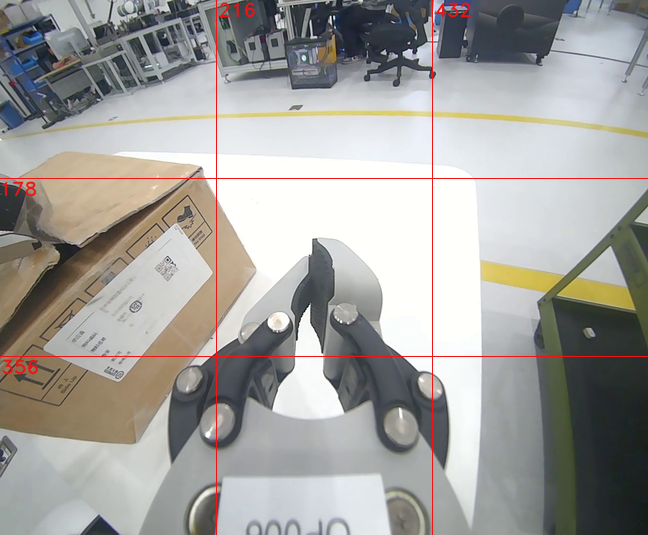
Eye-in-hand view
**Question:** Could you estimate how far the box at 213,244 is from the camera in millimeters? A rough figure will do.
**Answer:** 266 millimeters

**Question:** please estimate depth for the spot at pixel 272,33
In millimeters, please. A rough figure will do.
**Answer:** 2629 millimeters

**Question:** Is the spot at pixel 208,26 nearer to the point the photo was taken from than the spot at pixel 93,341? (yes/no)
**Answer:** No

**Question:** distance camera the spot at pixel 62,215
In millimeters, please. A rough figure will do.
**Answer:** 200 millimeters

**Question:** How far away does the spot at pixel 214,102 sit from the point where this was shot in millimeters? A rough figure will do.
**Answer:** 2715 millimeters

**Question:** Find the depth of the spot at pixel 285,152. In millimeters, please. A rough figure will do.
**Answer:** 1788 millimeters

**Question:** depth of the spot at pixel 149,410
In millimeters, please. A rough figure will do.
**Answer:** 242 millimeters

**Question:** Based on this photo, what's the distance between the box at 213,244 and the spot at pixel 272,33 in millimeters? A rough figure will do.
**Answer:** 3490 millimeters

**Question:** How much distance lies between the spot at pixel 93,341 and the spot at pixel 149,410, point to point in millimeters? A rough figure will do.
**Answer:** 113 millimeters

